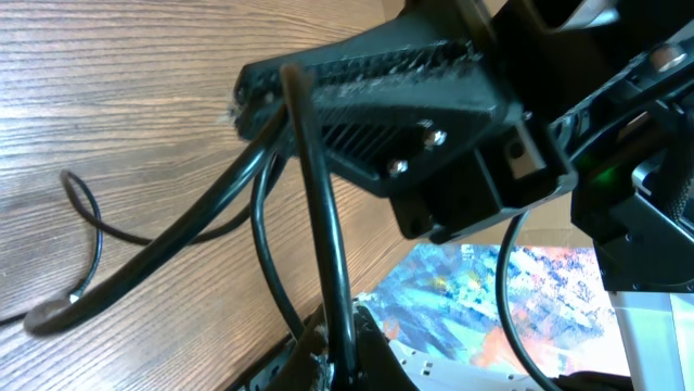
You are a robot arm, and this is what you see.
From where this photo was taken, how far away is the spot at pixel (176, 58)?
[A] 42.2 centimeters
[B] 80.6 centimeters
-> A
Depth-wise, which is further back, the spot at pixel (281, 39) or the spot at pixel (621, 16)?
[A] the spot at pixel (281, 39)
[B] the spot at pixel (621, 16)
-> A
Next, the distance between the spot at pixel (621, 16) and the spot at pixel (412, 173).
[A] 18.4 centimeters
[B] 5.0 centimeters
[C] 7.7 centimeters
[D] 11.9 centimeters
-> C
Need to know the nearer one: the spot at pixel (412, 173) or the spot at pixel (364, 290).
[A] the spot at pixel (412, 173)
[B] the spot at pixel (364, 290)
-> A
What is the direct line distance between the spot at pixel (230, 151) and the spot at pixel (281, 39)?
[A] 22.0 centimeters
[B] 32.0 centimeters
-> A
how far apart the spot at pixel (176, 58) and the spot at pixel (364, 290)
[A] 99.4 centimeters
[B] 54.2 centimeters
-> B
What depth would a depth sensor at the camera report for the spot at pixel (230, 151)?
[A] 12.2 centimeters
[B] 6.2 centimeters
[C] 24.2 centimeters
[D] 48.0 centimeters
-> D
